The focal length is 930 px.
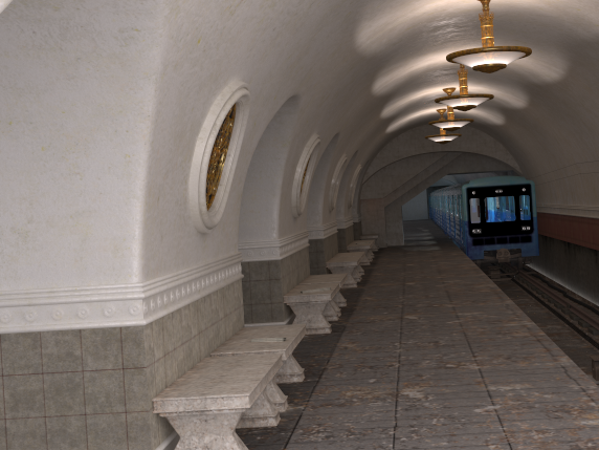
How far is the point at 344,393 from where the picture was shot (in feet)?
26.4

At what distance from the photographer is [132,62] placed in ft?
17.4

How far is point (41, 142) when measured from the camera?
5.69 meters

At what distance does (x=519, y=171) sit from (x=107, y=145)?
25.3m

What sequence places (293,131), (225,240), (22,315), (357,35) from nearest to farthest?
1. (22,315)
2. (225,240)
3. (357,35)
4. (293,131)

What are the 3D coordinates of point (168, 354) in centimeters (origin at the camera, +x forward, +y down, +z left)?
(631, 86, 87)

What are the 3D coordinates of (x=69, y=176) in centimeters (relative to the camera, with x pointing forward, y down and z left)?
(577, -29, 139)

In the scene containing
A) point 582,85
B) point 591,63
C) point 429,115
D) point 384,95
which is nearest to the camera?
point 591,63

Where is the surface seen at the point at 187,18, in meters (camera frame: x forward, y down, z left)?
(5.40, -1.19, 0.64)

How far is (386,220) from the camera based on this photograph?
107 ft

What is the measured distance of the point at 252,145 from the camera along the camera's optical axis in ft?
29.6

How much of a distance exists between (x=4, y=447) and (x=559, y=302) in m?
16.5

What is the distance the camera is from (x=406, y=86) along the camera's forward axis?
58.9 ft

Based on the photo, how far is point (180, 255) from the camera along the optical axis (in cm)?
679

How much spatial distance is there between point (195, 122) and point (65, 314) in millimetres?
1616

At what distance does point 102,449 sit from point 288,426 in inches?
64.0

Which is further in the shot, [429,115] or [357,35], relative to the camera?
[429,115]

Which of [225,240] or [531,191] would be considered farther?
[531,191]

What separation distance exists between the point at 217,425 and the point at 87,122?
79.5 inches

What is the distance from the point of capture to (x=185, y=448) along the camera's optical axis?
593 cm

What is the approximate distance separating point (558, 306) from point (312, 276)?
7922 millimetres

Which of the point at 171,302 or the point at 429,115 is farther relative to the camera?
the point at 429,115

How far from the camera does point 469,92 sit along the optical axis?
21.1 metres
